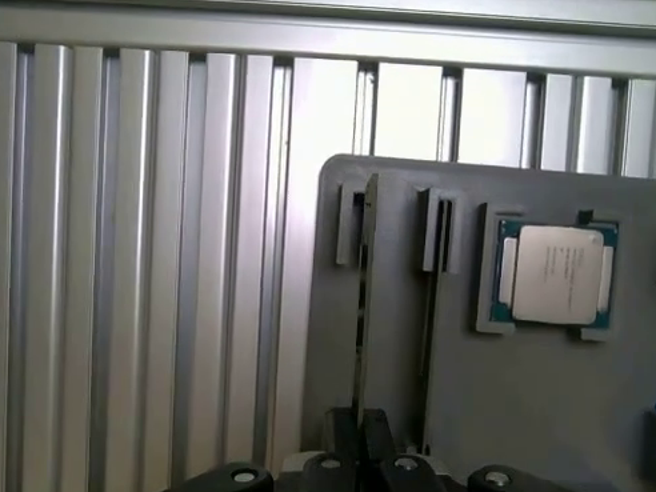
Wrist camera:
Input: How far back from the lens is the spot at pixel (554, 20)? Tell me briefly.
Output: 252 mm from the camera.
Input: What's the camera's distance to the spot at pixel (495, 124)? Tell me briefly.
Output: The spot at pixel (495, 124) sits about 251 mm away.
Input: Give me the range from the camera to the spot at pixel (611, 16). Tell me briefly.
Output: Depth: 253 mm.
